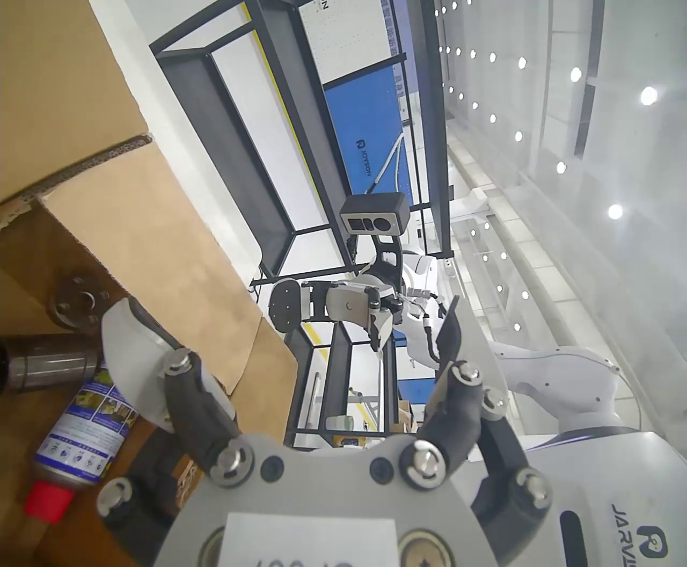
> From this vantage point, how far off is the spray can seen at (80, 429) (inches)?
Maybe 8.3 inches.
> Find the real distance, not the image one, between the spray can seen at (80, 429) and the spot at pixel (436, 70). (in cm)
83.3 centimetres
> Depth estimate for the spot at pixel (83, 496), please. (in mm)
Somewhere near 210 millimetres.
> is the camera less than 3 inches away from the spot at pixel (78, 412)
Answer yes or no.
no
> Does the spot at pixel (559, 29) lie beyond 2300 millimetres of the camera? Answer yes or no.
yes
